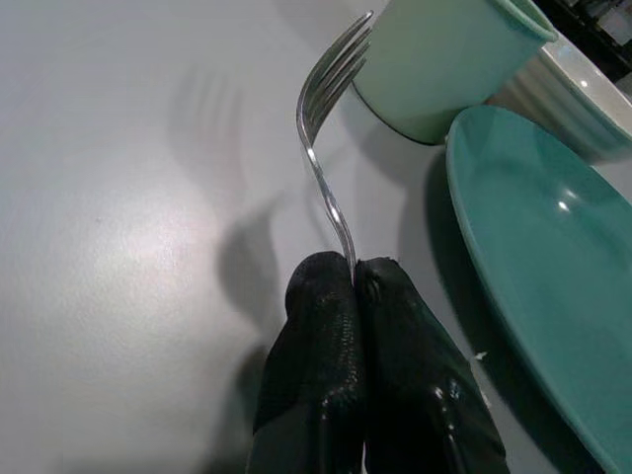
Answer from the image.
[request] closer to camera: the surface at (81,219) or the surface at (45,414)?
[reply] the surface at (45,414)
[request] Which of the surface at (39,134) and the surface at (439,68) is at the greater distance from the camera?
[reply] the surface at (439,68)
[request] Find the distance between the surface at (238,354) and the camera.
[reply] ~11.1cm
